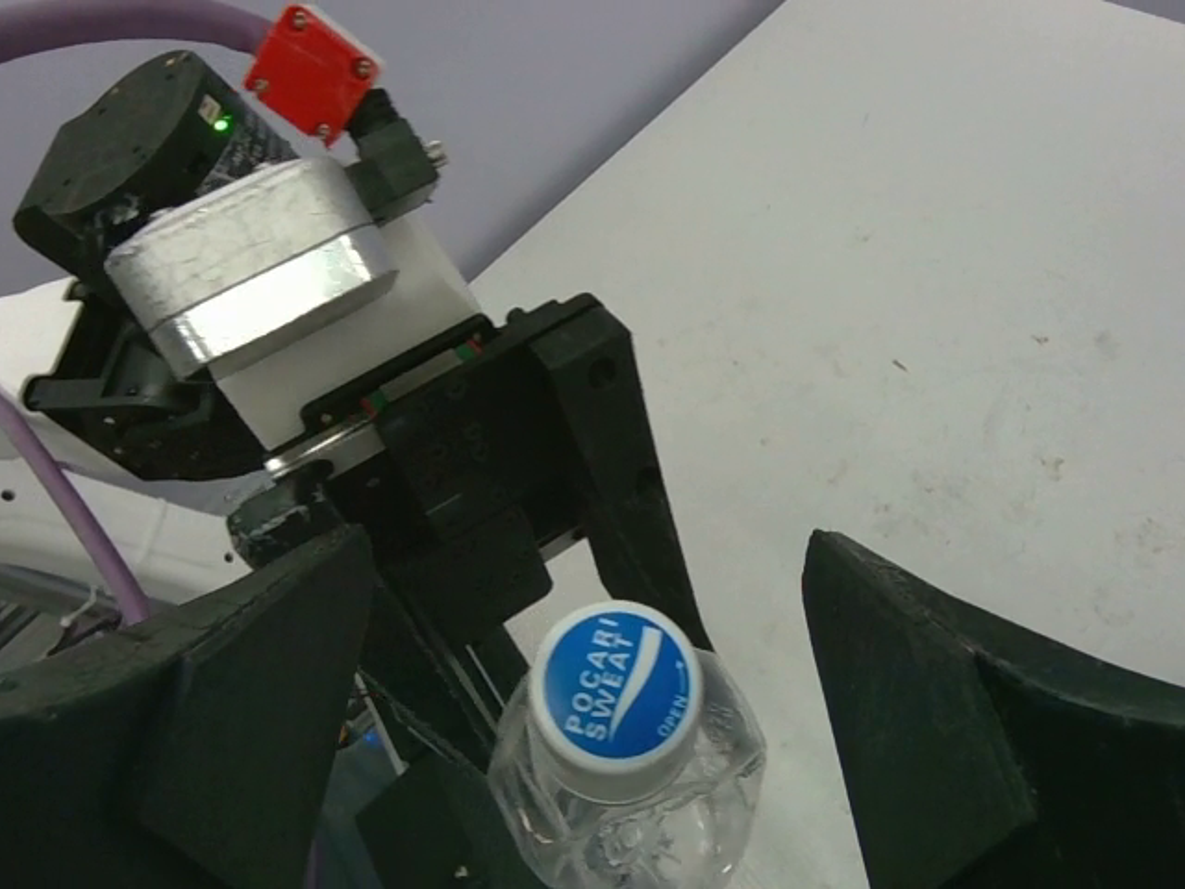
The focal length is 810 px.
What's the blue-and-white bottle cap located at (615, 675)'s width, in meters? Something like 0.028 meters.
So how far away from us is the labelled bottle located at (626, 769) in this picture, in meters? About 0.128 meters.
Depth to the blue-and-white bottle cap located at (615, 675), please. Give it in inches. The depth is 5.3 inches.
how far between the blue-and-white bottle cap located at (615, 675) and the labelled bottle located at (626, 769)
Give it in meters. Somewhere around 0.015 meters.
